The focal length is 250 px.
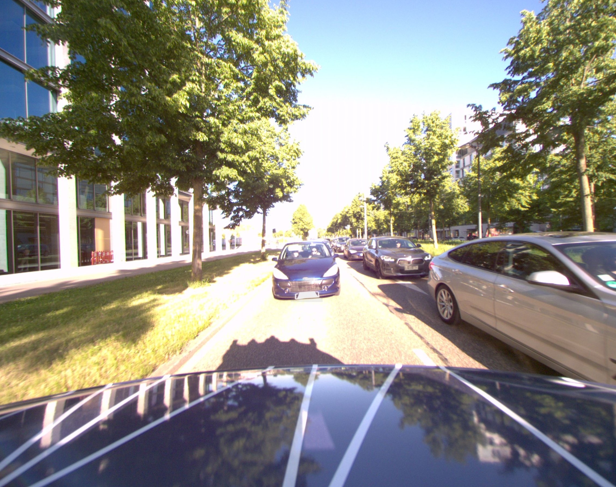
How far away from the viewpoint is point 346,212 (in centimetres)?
5644

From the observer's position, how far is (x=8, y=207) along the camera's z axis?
44.7 ft

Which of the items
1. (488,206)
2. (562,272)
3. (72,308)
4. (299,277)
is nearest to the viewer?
(562,272)

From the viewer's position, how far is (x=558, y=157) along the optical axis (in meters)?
17.6

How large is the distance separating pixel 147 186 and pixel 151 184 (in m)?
0.14

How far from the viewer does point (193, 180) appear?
25.0 feet

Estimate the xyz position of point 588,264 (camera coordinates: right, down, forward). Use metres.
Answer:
(2.77, 0.21, 2.34)

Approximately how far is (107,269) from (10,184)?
765 cm

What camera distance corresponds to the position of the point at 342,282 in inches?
348

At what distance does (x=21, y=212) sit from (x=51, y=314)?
13.4m

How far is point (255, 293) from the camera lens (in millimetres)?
7422

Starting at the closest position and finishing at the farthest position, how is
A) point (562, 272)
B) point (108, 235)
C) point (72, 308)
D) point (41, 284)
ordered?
point (562, 272) < point (72, 308) < point (41, 284) < point (108, 235)

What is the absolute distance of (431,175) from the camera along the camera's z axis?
17.2 metres

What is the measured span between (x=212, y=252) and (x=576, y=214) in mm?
45671

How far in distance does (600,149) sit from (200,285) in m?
27.7

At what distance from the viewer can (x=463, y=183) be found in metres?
29.5

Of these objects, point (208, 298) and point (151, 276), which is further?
point (151, 276)

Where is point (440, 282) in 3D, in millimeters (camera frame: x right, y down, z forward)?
(2270, 668, 4148)

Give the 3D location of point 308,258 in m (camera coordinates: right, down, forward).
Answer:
(0.03, 0.52, 8.78)

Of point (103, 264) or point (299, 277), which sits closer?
point (299, 277)

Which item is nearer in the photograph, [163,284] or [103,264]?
[163,284]

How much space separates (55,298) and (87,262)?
13376 millimetres

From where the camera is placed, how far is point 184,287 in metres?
9.04
